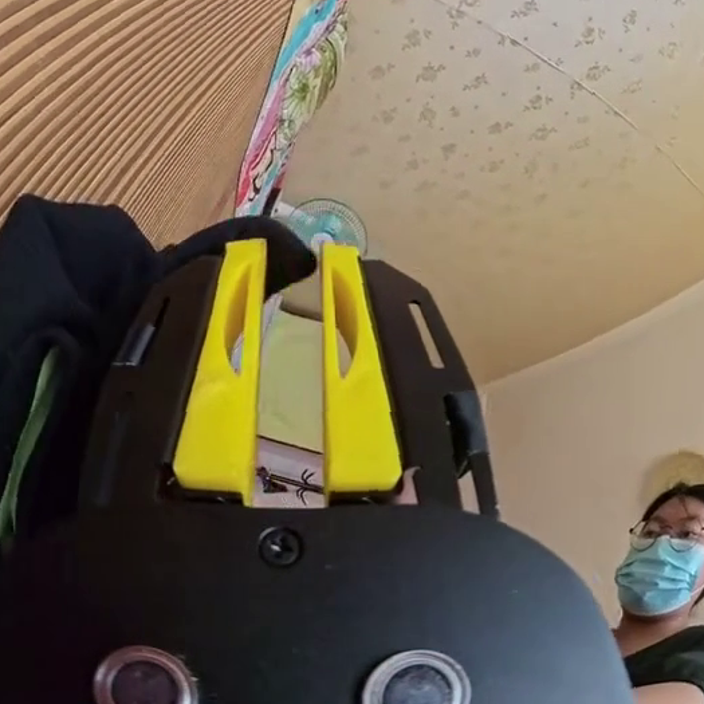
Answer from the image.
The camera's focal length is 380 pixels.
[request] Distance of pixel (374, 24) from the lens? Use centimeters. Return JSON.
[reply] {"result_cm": 92.9}
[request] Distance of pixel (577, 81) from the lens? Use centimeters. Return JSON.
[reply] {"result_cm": 99.0}
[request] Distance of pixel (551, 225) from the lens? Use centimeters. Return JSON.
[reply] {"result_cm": 167.8}
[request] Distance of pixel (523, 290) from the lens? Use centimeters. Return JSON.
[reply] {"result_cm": 219.6}
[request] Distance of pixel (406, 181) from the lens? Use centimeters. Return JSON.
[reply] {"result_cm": 159.0}
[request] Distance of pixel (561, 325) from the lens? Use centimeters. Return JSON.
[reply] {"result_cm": 249.0}
